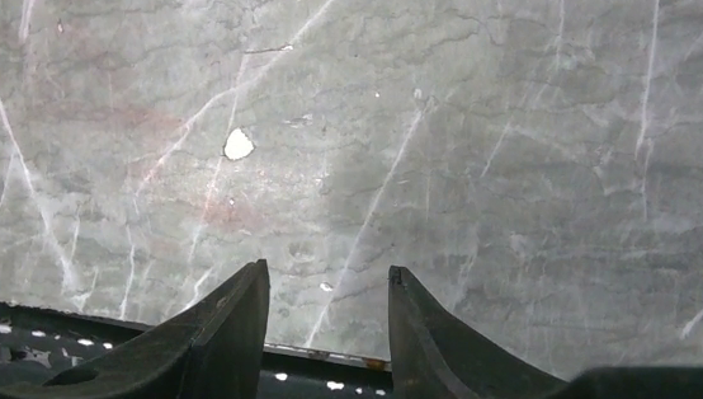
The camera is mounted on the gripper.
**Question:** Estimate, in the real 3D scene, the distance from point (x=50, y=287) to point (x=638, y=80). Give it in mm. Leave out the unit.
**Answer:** 216

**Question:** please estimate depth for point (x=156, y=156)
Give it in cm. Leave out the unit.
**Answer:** 18.3

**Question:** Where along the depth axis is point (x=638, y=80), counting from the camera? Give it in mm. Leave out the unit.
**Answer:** 143

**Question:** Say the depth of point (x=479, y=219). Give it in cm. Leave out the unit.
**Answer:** 16.5

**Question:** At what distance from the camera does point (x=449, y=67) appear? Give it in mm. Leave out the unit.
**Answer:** 153

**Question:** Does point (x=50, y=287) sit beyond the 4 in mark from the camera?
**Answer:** Yes.

